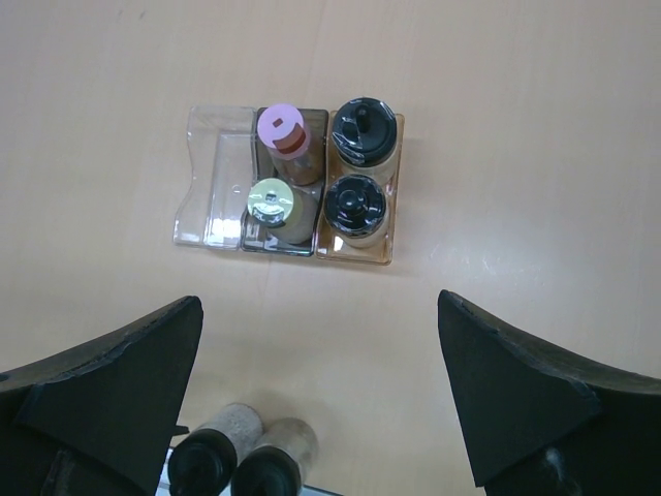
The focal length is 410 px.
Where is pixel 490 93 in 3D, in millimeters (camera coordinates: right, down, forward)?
(186, -186, 479)

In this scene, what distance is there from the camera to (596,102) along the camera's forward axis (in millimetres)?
460

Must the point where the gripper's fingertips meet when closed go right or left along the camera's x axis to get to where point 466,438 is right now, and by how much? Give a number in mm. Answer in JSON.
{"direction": "right", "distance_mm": 44}

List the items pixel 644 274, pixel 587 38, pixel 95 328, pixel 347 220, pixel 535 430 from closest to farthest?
pixel 535 430 < pixel 347 220 < pixel 644 274 < pixel 587 38 < pixel 95 328

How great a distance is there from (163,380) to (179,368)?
11 mm

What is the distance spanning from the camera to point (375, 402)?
46.5 cm

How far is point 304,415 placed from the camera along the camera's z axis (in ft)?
1.562

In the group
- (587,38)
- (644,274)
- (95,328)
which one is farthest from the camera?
(95,328)

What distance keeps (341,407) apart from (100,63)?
559 millimetres

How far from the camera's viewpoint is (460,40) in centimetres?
49.0

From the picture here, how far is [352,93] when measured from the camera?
0.503m

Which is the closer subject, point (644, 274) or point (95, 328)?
point (644, 274)

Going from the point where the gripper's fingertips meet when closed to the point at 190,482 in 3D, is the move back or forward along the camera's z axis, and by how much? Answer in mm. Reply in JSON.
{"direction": "forward", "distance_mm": 224}

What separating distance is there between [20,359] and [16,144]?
0.297m

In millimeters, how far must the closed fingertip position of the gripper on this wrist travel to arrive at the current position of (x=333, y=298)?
336

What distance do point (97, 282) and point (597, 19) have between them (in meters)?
0.692

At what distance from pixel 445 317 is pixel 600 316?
0.397m

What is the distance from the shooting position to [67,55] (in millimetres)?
568

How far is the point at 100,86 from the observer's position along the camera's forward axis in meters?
0.556

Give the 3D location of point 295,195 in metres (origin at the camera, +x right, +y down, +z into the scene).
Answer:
(-0.035, -0.053, 0.395)

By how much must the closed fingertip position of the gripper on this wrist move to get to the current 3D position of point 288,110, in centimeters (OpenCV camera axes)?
(-3.8, -15.6, 24.8)

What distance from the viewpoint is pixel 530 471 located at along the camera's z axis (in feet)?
0.259

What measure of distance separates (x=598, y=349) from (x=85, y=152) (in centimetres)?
67.8

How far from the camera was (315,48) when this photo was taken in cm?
51.6

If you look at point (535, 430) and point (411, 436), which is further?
point (411, 436)

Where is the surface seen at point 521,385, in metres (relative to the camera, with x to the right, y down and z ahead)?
(0.038, 0.027, 0.082)
